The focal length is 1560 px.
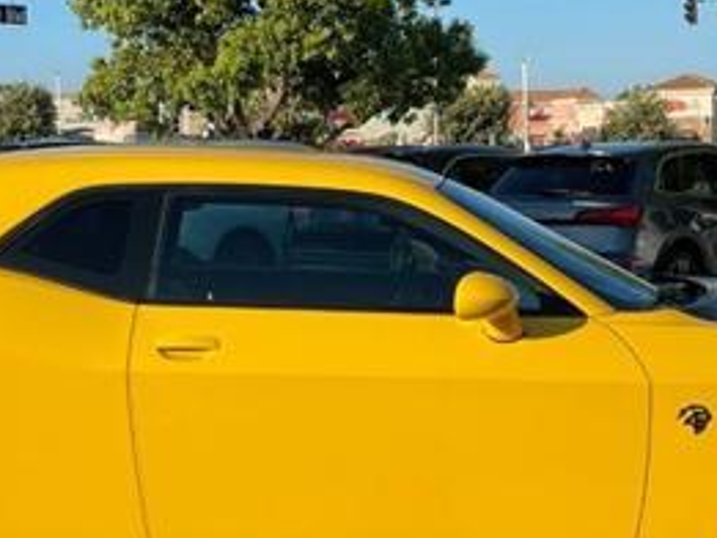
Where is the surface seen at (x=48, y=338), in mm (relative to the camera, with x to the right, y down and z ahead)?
(-916, 207, 4570)

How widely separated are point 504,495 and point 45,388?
138 centimetres

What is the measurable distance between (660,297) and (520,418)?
0.87 meters

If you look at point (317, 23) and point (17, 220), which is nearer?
point (17, 220)

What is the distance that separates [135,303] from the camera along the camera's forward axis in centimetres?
464

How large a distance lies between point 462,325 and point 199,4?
31147mm

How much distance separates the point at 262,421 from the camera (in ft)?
14.8

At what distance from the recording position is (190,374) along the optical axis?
453 centimetres

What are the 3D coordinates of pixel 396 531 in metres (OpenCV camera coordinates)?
(0.11, 0.77, 4.57)

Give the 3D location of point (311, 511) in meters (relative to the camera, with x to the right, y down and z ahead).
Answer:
(-0.14, 0.71, 4.56)

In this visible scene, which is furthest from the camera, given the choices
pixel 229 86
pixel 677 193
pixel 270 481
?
pixel 229 86

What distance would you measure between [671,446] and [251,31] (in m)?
30.5

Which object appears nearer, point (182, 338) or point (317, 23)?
point (182, 338)

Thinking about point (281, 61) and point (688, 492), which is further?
point (281, 61)

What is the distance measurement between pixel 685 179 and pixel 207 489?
33.4 ft

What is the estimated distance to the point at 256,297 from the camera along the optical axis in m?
4.64

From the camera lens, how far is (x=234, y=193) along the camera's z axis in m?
4.81

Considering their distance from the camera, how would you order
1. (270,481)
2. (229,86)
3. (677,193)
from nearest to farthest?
(270,481), (677,193), (229,86)

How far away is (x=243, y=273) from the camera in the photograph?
185 inches

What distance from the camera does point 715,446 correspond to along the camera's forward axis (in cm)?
462

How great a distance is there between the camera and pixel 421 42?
3846cm

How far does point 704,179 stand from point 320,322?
10349mm

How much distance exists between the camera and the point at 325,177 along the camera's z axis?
485 cm
